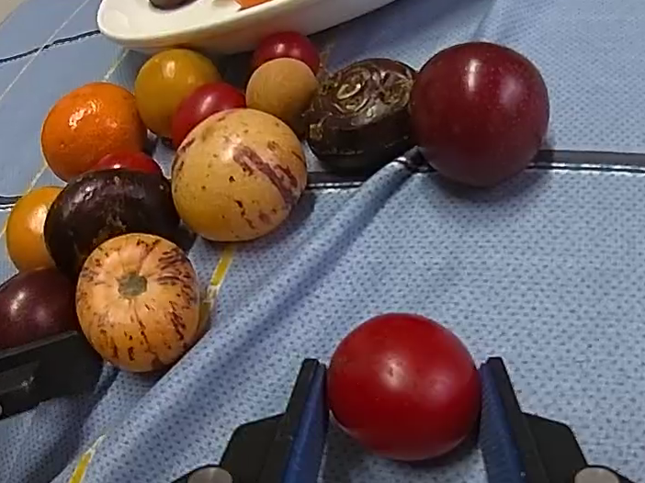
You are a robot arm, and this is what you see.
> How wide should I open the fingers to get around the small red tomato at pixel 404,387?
3.1 cm
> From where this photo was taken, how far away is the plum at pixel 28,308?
14.4 cm
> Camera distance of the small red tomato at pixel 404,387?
10.5 cm
